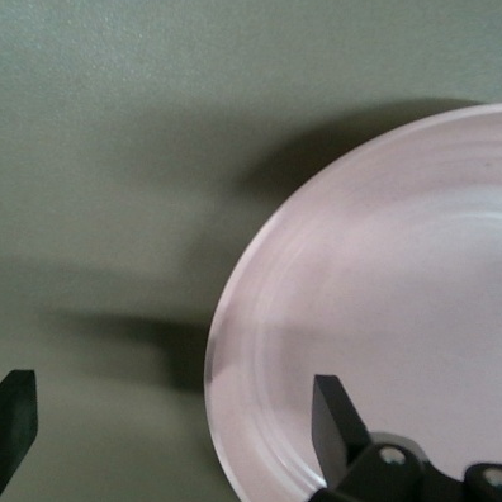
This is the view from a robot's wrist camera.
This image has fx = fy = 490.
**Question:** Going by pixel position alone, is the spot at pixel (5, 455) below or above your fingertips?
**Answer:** below

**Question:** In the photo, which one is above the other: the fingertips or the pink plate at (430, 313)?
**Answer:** the pink plate at (430, 313)

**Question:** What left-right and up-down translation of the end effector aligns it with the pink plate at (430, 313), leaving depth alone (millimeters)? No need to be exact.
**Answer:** 99 mm right; 21 mm up

